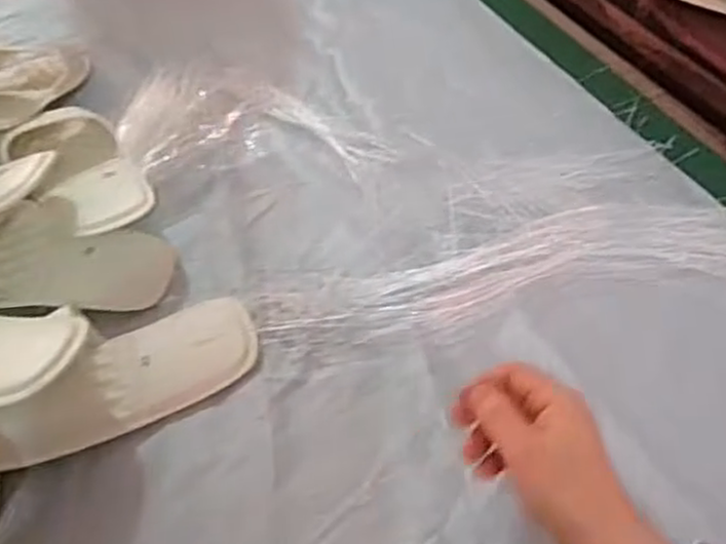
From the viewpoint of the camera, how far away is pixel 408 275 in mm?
643

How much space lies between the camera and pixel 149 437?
0.582m

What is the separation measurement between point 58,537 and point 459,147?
464 mm

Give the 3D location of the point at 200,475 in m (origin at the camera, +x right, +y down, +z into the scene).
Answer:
(-0.110, 0.138, 0.561)

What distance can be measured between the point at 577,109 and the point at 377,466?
416 mm

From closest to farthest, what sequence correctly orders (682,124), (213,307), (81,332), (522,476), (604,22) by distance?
1. (522,476)
2. (81,332)
3. (213,307)
4. (682,124)
5. (604,22)

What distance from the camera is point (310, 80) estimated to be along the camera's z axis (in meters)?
0.829

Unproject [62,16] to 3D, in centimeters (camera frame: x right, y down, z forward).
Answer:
(-37.9, -32.4, 96.7)

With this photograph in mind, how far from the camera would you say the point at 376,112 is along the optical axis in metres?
0.789

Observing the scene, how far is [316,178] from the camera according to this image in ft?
2.352

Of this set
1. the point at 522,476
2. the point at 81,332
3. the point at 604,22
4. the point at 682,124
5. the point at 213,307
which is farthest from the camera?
the point at 604,22

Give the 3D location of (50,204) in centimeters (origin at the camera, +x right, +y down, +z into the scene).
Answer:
(-26.6, -6.0, 67.7)

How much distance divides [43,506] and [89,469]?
35 millimetres

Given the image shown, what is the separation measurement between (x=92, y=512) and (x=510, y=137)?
0.482 meters

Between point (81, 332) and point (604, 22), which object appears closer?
point (81, 332)

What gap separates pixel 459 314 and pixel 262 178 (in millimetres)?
239

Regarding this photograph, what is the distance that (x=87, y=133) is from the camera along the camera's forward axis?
0.756 m

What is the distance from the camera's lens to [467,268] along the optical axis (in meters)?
0.640

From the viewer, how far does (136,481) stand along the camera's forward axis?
1.853 feet

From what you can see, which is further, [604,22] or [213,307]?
[604,22]

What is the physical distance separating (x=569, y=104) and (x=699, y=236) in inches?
7.91

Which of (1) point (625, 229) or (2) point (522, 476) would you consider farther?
(1) point (625, 229)

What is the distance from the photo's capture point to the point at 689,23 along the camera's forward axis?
708mm
